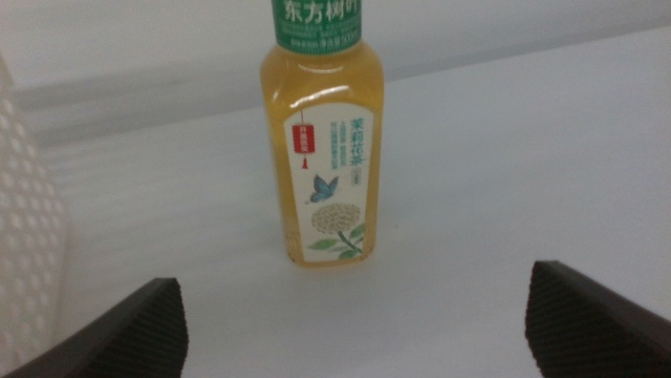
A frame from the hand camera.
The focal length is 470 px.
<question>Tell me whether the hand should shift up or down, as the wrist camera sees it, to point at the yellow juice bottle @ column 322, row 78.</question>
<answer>up</answer>
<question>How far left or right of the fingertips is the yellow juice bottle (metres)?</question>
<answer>0.010 m to the left</answer>
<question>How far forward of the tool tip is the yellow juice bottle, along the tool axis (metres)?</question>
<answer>~0.119 m</answer>
